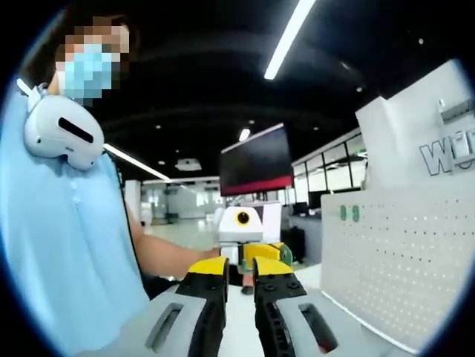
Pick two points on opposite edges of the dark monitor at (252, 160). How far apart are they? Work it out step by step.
Real span ~ 33.5 cm
Edges: (249, 137), (258, 191)
Apparent span = sqrt((258 - 249)**2 + (191 - 137)**2) = 55 px
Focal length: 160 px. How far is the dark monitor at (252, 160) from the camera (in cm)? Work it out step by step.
Depth = focal length * real span / apparent span = 160 * 33.5 / 55 = 97.5 cm
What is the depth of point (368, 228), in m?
0.27
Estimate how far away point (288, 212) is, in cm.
313.6
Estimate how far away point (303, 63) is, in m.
1.47
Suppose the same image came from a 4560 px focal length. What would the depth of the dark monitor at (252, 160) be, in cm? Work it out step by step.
Depth = focal length * real span / apparent span = 4560 * 33.5 / 55 = 2777.5 cm
